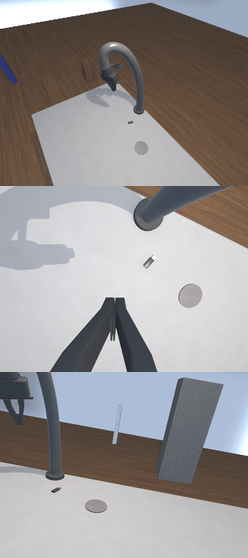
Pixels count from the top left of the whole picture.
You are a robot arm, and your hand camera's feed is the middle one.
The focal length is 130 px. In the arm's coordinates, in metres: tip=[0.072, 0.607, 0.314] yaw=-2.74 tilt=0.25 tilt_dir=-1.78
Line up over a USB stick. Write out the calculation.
USB stick: pixel (149, 261)
Where the gripper would land: (109, 269)
Gap right in the image ~ 0.132 m
Gap up in the image ~ 0.027 m
Image right, in the arm's axes = (cos(yaw), sin(yaw)) = (cos(-2.74), sin(-2.74)) = (-0.920, -0.391)
Image up, in the arm's axes = (-sin(yaw), cos(yaw)) = (0.391, -0.920)
Move = gap right * image right + gap up * image up = 0.132 * (-0.920, -0.391) + 0.027 * (0.391, -0.920) = (-0.111, -0.076) m
Goal = tip + move = (0.072, 0.607) + (-0.111, -0.076) = (-0.039, 0.531) m
Length of the move = sqrt((-0.111)**2 + (-0.076)**2) = 0.135 m
Lined up to begin with (within 0.02 m)? 0.135 >= 0.02, so no
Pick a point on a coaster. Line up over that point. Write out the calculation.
Coaster: pixel (190, 295)
Where the gripper would land: (109, 269)
Gap right in the image ~ 0.295 m
Gap up in the image ~ -0.098 m
Image right, in the arm's axes = (cos(yaw), sin(yaw)) = (cos(-2.74), sin(-2.74)) = (-0.920, -0.391)
Image up, in the arm's axes = (-sin(yaw), cos(yaw)) = (0.391, -0.920)
Move = gap right * image right + gap up * image up = 0.295 * (-0.920, -0.391) + (-0.098) * (0.391, -0.920) = (-0.310, -0.025) m
Goal = tip + move = (0.072, 0.607) + (-0.310, -0.025) = (-0.238, 0.582) m
Length of the move = sqrt((-0.310)**2 + (-0.025)**2) = 0.311 m
Lined up to begin with (within 0.02 m)? 0.311 >= 0.02, so no
